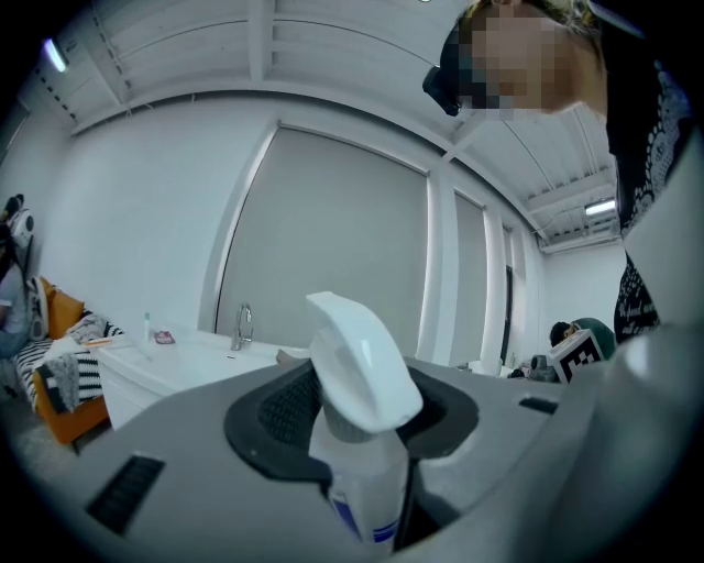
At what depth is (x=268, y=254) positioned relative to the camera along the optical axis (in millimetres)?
1057

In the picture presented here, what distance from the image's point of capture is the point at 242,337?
76.0 cm

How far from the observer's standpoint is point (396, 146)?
4.499 ft

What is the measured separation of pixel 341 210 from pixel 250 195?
27.91 inches

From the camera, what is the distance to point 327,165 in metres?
1.249

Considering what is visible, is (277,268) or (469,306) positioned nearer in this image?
(277,268)

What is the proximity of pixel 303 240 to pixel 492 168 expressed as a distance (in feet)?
8.247

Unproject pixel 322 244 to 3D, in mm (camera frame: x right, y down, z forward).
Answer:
(-220, -265, 1182)

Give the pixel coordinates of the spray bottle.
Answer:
(362, 368)

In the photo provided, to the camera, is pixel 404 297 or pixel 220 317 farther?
pixel 404 297

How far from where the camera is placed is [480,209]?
6.325 feet

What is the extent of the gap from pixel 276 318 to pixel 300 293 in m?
0.237

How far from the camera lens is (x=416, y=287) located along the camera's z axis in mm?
1415

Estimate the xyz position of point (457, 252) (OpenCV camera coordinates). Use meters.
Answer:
(0.974, -0.269, 1.396)

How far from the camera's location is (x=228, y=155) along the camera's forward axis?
830 millimetres

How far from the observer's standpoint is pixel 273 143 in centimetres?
111.2

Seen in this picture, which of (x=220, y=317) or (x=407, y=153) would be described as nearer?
(x=220, y=317)

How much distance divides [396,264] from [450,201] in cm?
92.3
